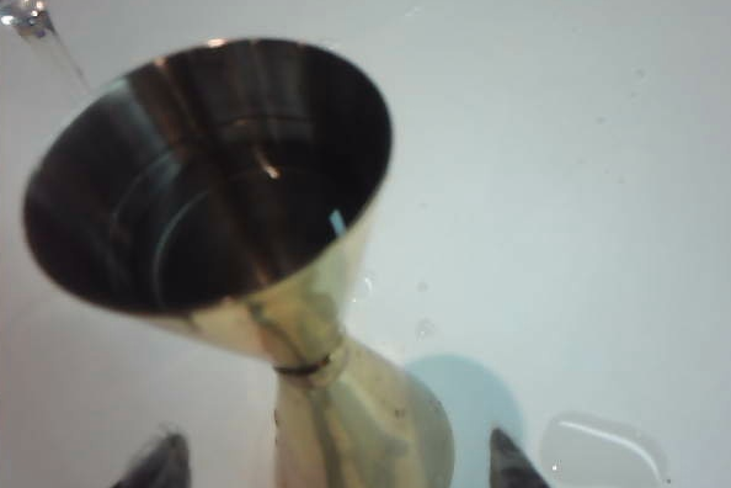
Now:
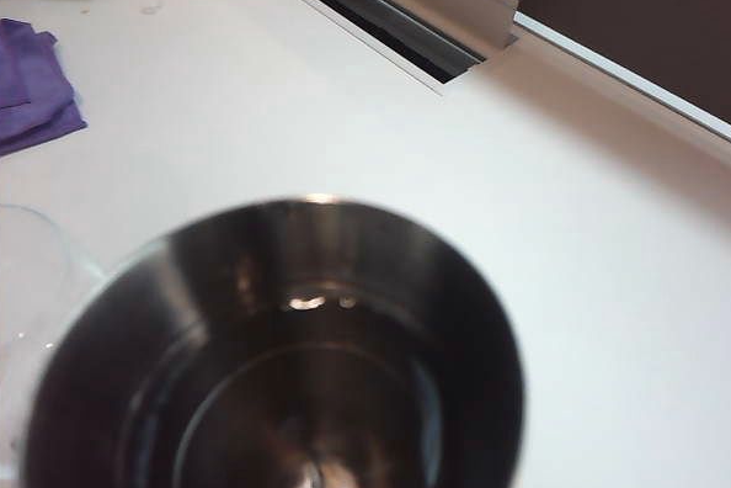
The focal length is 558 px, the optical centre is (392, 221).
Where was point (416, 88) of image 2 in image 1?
out of view
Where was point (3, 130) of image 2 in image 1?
out of view
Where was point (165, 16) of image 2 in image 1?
out of view
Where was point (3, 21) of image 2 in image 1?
out of view
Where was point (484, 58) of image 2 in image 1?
out of view
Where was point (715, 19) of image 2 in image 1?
out of view
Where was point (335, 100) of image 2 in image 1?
out of view
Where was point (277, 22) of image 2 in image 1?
out of view
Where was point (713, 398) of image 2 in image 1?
out of view
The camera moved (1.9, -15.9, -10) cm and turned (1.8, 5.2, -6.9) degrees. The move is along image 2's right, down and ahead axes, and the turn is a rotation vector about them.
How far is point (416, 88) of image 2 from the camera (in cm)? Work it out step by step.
In image 1: out of view, so can't triangulate
Estimated depth ≈ 55.8 cm
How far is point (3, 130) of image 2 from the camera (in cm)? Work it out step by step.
In image 1: out of view, so can't triangulate
Estimated depth ≈ 48.4 cm
